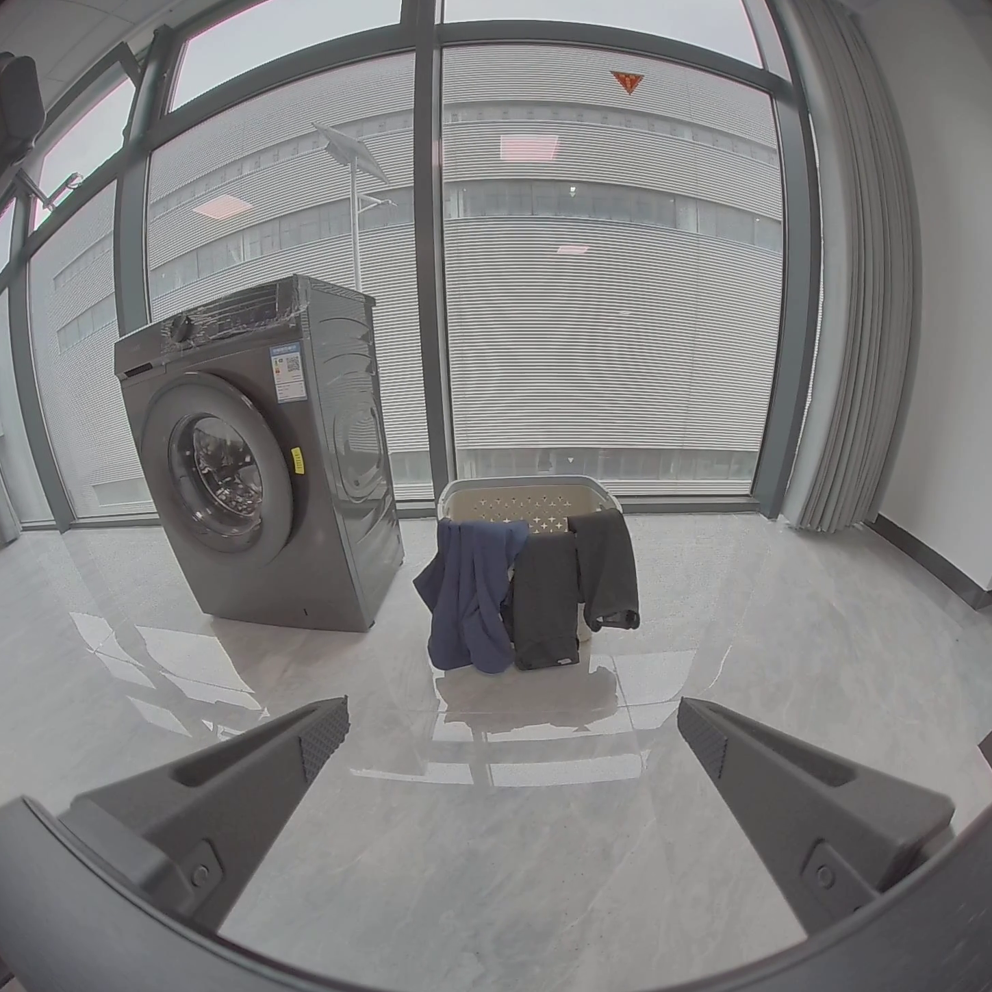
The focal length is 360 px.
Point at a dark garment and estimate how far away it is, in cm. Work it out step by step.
Pixel: (464, 584)
Endpoints: (415, 587), (503, 598)
Size in the image = √((503 - 415)² + (598 - 587)²) = 89 px
Physical size ≈ 17.7 cm
Distance = focal length × physical size / size in the image = 360 × 17.7 / 89 = 71.6 cm
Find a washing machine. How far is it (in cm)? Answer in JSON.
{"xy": [254, 390], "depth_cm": 58.8}
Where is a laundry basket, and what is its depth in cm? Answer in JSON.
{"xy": [537, 500], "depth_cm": 91.2}
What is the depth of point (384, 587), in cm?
100.2
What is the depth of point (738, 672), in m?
0.710
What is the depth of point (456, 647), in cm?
74.8
